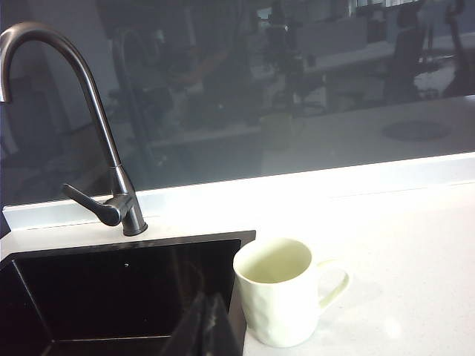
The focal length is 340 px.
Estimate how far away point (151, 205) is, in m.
0.73
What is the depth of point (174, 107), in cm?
66.5
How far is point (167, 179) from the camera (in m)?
0.72
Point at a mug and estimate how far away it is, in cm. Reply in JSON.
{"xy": [282, 300], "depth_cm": 34.1}
